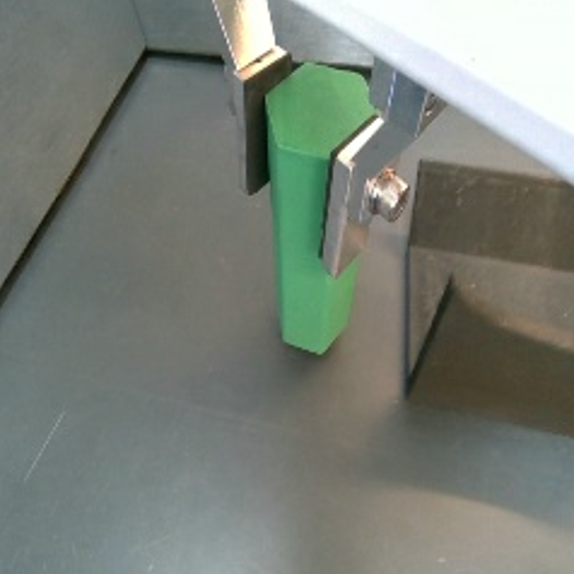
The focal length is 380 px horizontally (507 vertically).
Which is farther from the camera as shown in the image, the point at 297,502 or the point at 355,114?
the point at 297,502

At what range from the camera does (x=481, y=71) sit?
0.065 m

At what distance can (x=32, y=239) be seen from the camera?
25.8cm

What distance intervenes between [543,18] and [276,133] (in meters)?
0.078

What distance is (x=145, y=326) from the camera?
8.81 inches

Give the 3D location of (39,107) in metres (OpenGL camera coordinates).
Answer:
(-0.182, 0.099, -0.270)

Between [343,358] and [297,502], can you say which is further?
[343,358]

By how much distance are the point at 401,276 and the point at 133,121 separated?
24.0 cm

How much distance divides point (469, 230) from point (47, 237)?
281 millimetres

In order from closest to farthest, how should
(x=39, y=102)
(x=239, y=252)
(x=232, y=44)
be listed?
(x=232, y=44)
(x=239, y=252)
(x=39, y=102)

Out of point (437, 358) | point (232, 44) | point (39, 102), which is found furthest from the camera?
point (39, 102)

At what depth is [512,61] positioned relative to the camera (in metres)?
0.063

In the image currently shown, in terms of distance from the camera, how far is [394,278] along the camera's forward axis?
236 mm

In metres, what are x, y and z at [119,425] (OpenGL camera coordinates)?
(-0.089, -0.055, -0.196)

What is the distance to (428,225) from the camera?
0.235m

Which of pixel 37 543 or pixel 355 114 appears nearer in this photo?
pixel 355 114

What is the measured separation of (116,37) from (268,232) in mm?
215

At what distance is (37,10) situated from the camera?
28.0 centimetres

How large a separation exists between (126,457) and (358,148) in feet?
0.526

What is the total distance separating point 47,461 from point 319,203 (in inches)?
6.71

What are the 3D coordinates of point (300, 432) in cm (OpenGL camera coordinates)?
(0.7, -5.6, -19.3)

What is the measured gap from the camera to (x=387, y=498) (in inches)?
7.03

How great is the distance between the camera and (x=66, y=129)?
0.929 feet
